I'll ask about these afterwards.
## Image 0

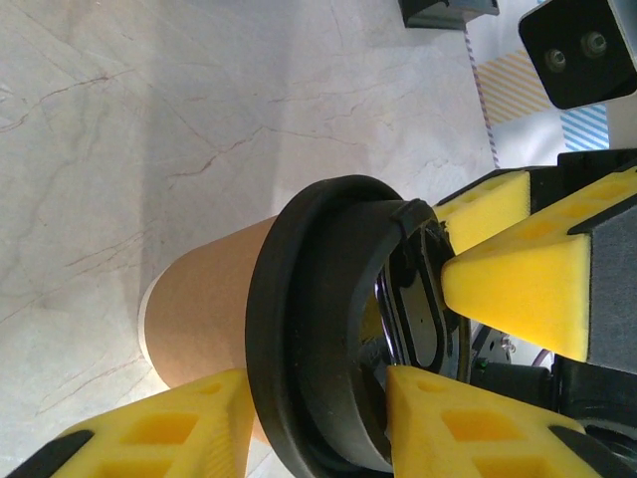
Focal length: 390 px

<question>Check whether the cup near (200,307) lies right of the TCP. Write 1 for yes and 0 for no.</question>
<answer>0</answer>
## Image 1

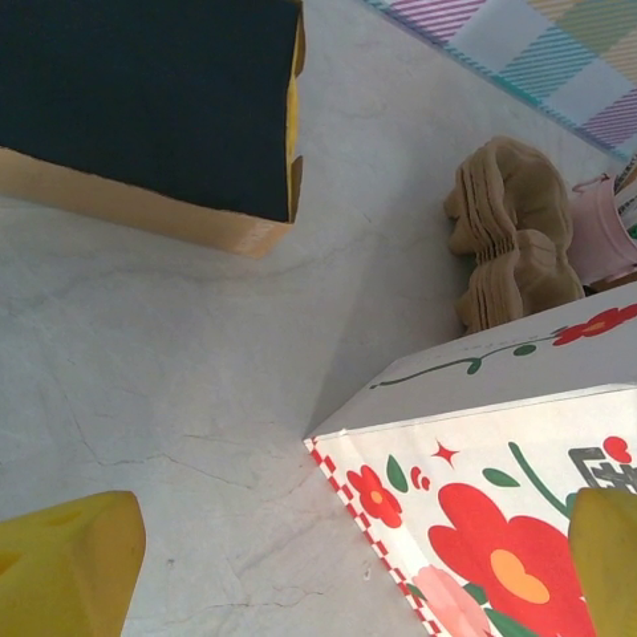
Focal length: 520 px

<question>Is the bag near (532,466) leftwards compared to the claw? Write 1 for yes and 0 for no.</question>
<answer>0</answer>
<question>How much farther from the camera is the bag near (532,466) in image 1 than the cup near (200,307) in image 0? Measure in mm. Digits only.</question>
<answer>99</answer>
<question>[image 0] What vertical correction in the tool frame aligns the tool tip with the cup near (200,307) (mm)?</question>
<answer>1 up</answer>
